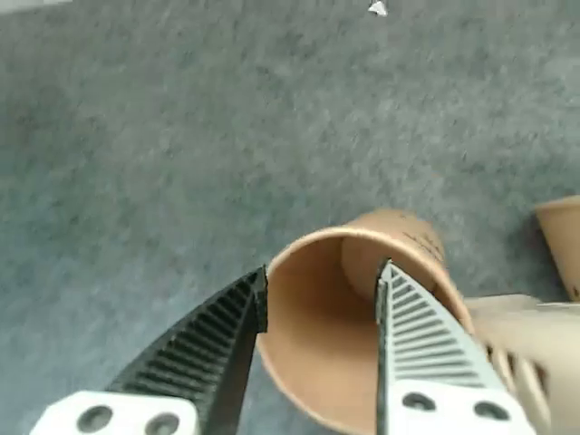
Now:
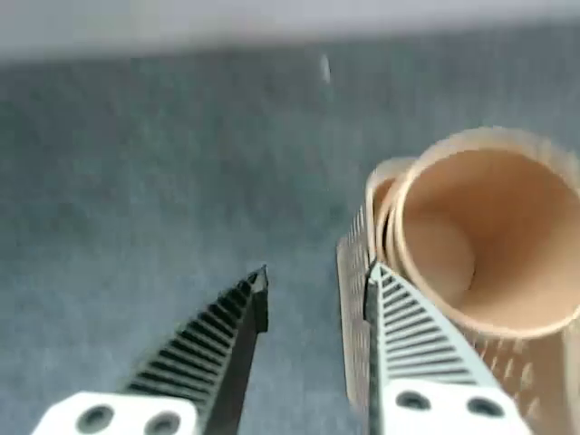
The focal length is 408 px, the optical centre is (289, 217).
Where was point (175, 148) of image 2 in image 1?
[157, 140]
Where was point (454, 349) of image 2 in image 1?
on the gripper
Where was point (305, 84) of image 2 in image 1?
[352, 22]
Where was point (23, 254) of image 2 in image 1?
out of view
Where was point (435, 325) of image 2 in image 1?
on the gripper
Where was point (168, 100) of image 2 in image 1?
[142, 64]
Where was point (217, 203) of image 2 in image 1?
[226, 227]
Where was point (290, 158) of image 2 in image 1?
[335, 147]
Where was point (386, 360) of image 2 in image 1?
on the gripper
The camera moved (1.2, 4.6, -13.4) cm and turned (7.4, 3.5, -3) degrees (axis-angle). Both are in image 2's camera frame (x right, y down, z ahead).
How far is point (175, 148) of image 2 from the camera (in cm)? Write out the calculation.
Match in image 1: (157, 140)
Lens distortion: small
Without the rotation = (157, 140) rotated by (-7.4, -3.5, 3) degrees = (134, 185)
Shift in x = 134 - 175 = -41 px
Pixels from centre = 134 - 289 = -155 px
Depth = (focal length * move right - pixels from centre * move ahead) / shift = (408 * 1.2 - (-155) * (-13.4)) / (-41) = (489.6 - 2077) / (-41) = -1587.4 / (-41) = 38.7 cm
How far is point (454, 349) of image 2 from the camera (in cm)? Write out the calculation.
Match in image 1: it moves with the camera, so can't triangulate
Estimated depth ≈ 8.9 cm
